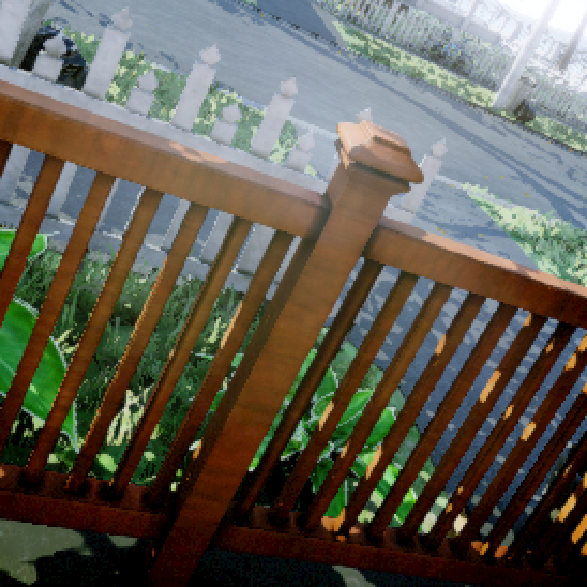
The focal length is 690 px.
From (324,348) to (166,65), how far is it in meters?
6.48

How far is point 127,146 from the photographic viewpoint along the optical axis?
1132 mm

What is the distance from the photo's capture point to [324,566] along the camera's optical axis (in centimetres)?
190

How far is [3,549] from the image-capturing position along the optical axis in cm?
162

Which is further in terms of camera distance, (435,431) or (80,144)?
(435,431)

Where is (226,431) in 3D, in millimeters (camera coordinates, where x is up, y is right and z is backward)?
(-257, -124, -1474)

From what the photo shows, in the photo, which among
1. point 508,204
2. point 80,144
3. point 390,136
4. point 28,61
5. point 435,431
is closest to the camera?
point 80,144

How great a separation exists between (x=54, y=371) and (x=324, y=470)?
0.83 metres

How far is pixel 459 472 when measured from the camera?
126 inches

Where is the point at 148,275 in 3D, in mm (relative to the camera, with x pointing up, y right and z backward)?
(108, -656, -3341)

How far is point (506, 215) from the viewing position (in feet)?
24.7

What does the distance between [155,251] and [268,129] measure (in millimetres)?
770

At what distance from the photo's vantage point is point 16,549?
1.63 metres

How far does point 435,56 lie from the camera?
18.1 meters

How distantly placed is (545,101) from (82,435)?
21.0 metres

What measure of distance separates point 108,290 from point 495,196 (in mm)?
7426

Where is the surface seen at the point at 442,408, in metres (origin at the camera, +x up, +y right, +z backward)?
(-0.24, 0.34, -1.59)

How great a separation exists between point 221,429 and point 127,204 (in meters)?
2.81

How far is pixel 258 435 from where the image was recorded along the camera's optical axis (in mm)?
1492

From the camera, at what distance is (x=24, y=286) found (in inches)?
113

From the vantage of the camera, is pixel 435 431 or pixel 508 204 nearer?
pixel 435 431

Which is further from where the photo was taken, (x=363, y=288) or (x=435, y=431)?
(x=435, y=431)

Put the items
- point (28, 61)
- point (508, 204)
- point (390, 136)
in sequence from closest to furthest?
point (390, 136) < point (28, 61) < point (508, 204)
